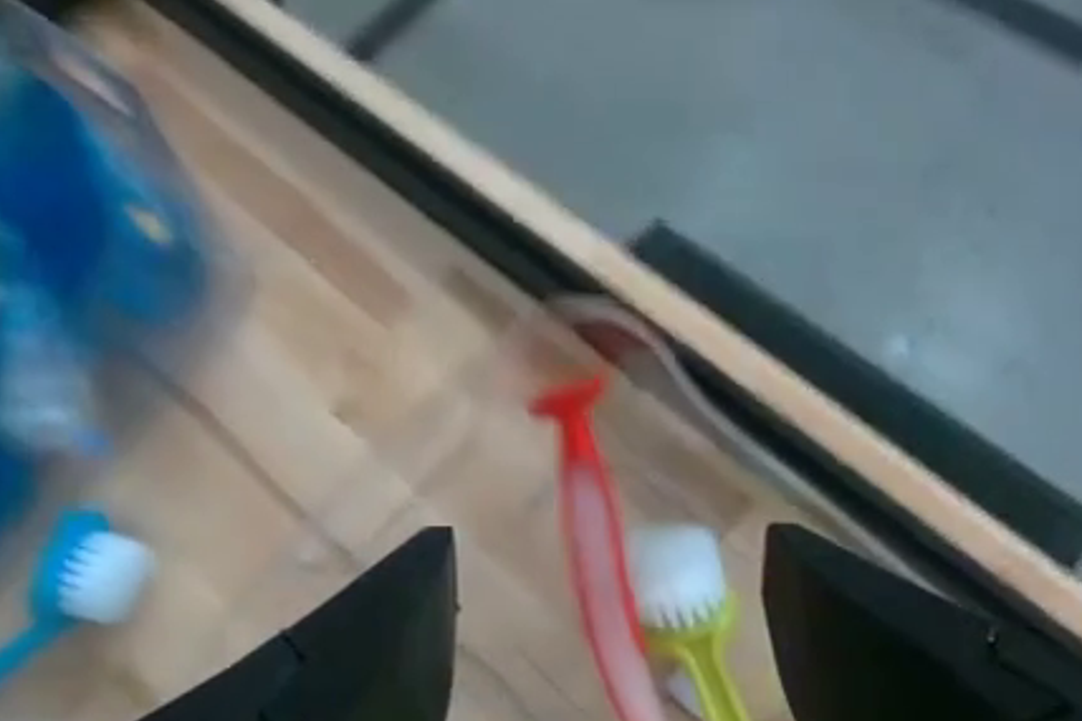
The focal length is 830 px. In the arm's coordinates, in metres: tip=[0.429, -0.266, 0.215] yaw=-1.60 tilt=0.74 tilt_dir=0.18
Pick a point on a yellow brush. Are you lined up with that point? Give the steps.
Yellow brush: pixel (719, 669)
Where the gripper would land if lowered vertically: (677, 672)
Gap right in the picture: about 0.014 m
Gap up in the picture: about 0.001 m
Picture right, in the arm's axes = (cos(yaw), sin(yaw)) = (cos(-1.60), sin(-1.60)) = (-0.029, -1.000)
Picture up, in the arm's axes = (-sin(yaw), cos(yaw)) = (1.000, -0.029)
Move = gap right * picture right + gap up * picture up = 0.014 * (-0.029, -1.000) + 0.001 * (1.000, -0.029) = (0.001, -0.014) m
Goal = tip + move = (0.429, -0.266) + (0.001, -0.014) = (0.430, -0.280) m
Distance to move = sqrt(0.001^2 + (-0.014)^2) = 0.014 m
Lined up (within 0.02 m)? 0.014 < 0.02, so yes
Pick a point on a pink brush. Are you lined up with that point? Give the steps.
Pink brush: pixel (597, 600)
Where the gripper would land if lowered vertically: (677, 672)
Gap right in the picture: about -0.025 m
Gap up in the picture: about 0.021 m
Picture right, in the arm's axes = (cos(yaw), sin(yaw)) = (cos(-1.60), sin(-1.60)) = (-0.029, -1.000)
Picture up, in the arm's axes = (-sin(yaw), cos(yaw)) = (1.000, -0.029)
Move = gap right * picture right + gap up * picture up = -0.025 * (-0.029, -1.000) + 0.021 * (1.000, -0.029) = (0.022, 0.024) m
Goal = tip + move = (0.429, -0.266) + (0.022, 0.024) = (0.451, -0.242) m
Distance to move = sqrt(0.022^2 + 0.024^2) = 0.033 m
Lined up (within 0.02 m)? 0.033 >= 0.02, so no
